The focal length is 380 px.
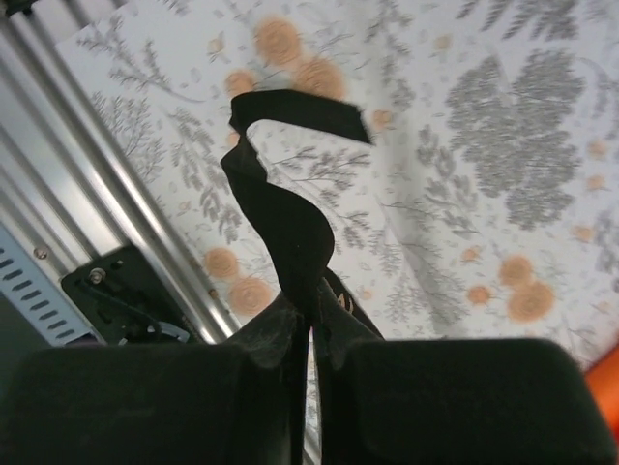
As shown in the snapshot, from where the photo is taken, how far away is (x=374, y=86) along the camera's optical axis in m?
0.278

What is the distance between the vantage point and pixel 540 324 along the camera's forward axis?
37.2cm

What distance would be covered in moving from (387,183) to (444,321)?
152 mm

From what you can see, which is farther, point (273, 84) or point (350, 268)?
point (350, 268)

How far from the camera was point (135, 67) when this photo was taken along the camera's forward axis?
0.859 feet

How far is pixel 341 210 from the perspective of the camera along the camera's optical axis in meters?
0.313

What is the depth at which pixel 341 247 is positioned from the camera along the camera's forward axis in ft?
1.067

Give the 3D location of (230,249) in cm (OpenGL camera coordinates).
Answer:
(-6.3, -1.4, -31.8)

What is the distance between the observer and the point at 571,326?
37.7cm

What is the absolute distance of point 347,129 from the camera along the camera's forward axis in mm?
289

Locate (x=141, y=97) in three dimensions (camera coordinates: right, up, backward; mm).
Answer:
(-118, 97, -269)

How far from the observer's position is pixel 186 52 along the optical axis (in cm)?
26.1

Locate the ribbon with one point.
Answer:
(286,214)

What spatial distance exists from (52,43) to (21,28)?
19 millimetres

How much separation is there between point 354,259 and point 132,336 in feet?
0.668

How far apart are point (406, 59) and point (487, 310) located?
241 mm

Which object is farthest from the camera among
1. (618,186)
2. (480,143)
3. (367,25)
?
(618,186)
